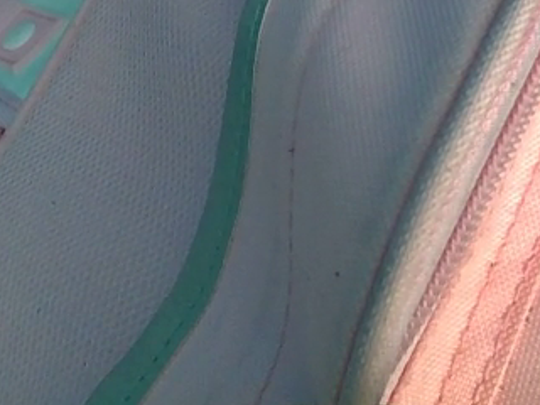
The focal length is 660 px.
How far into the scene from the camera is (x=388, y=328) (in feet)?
0.275

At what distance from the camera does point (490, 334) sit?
100mm

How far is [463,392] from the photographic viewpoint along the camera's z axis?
0.318 ft

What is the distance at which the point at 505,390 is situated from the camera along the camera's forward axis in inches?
4.02
